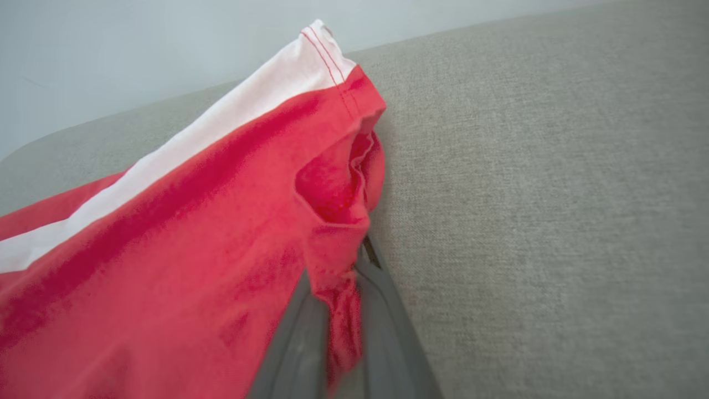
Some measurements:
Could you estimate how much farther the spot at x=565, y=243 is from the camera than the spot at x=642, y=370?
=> 2.3 centimetres
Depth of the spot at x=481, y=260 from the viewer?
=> 10.4 centimetres
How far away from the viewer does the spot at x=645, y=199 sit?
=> 9.7 centimetres
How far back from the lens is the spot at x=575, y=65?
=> 14.0 centimetres
